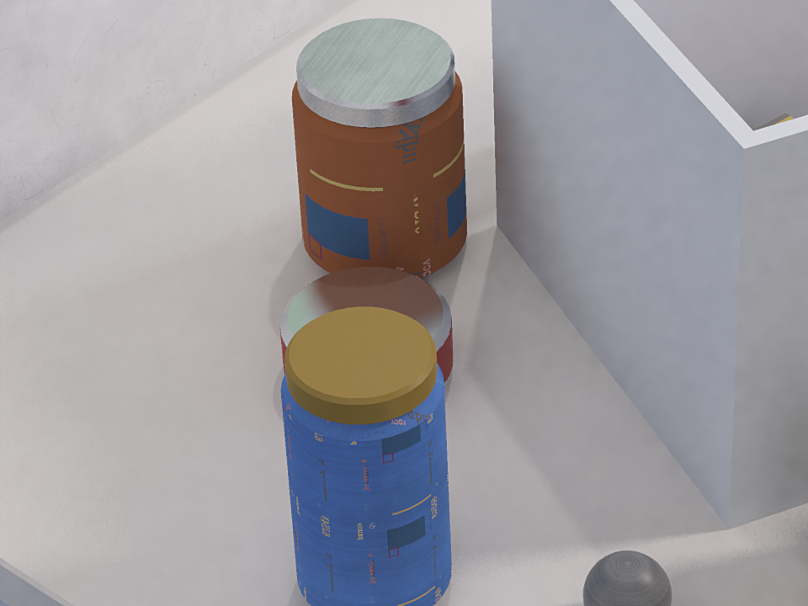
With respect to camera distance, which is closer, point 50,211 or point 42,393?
point 42,393

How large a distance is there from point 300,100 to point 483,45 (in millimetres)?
236

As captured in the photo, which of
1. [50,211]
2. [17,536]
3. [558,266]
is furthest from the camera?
[50,211]

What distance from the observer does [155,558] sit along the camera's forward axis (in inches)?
54.69

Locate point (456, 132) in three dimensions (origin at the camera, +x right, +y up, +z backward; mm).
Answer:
(27, 86, -1503)

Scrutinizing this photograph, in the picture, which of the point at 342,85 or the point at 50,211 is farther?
the point at 50,211

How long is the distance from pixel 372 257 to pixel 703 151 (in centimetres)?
27.6

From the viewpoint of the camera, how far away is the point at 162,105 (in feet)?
5.454

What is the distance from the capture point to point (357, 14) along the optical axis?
173.9 centimetres

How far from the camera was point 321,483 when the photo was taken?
4.241 feet

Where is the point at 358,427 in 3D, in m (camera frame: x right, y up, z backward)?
(-0.020, -0.053, -1.271)

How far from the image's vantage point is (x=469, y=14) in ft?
5.691

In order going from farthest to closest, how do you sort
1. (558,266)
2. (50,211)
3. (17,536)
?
1. (50,211)
2. (558,266)
3. (17,536)

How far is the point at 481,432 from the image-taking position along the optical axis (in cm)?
144.9

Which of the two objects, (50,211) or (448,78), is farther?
(50,211)

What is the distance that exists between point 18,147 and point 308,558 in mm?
358

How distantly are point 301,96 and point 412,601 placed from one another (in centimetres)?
29.1

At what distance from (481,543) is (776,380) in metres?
0.160

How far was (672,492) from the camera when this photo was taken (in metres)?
1.410

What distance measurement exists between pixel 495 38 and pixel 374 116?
7.8 cm

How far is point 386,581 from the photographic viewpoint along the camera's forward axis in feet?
4.342

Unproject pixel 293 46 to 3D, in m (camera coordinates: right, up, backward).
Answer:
(-0.064, 0.148, -1.716)

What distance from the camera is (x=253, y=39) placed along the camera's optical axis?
170.2cm
